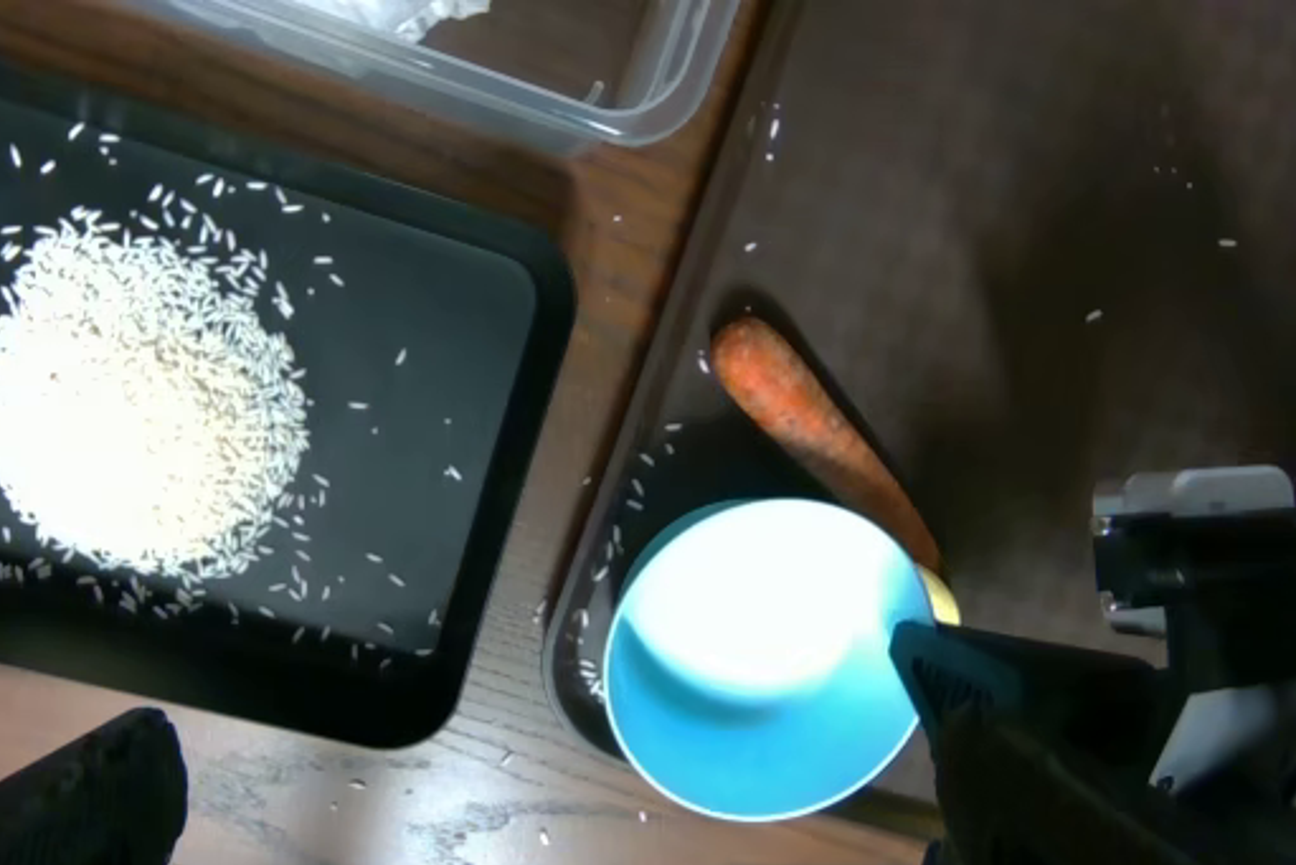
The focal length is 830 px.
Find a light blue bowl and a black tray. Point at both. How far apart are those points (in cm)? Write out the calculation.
Light blue bowl: at (759, 708), depth ≈ 32.5 cm
Black tray: at (455, 295), depth ≈ 29.8 cm
Gap in the image plane ≈ 19.6 cm
Depth gap = 32.5 - 29.8 = 2.7 cm
Straight-line distance = √(gap in the image plane² + depth gap²) = √(19.6² + 2.7²) = 19.8 cm
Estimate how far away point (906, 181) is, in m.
0.305
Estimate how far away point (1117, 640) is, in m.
0.350
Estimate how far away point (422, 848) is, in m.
0.343
